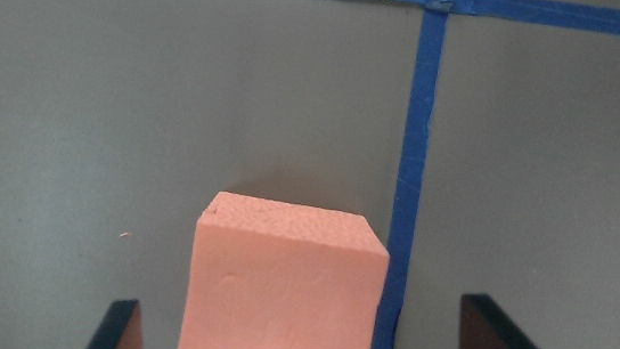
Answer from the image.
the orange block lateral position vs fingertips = left 3 mm
